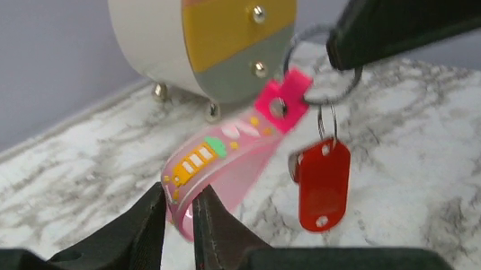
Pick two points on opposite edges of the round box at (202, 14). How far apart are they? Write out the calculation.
True size ≈ 27.2 cm
Edge pixels: (111, 14), (295, 14)
Size in pixels = 295 − 111 = 184 px
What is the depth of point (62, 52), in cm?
56.4
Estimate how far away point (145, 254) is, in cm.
8.8
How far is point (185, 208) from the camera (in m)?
0.131
